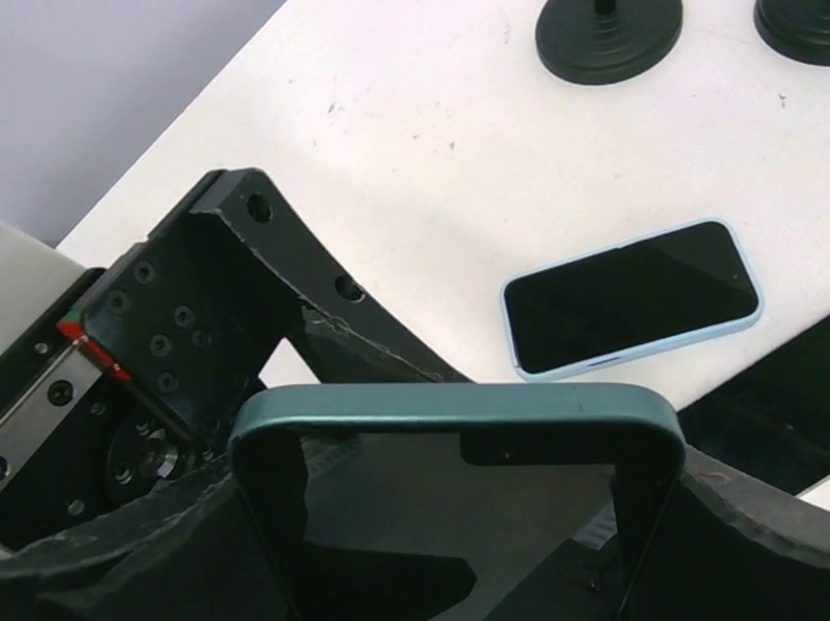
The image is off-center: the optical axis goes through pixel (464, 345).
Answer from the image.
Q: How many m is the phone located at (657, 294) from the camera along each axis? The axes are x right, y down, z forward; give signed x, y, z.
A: [0.120, -0.032, 0.381]
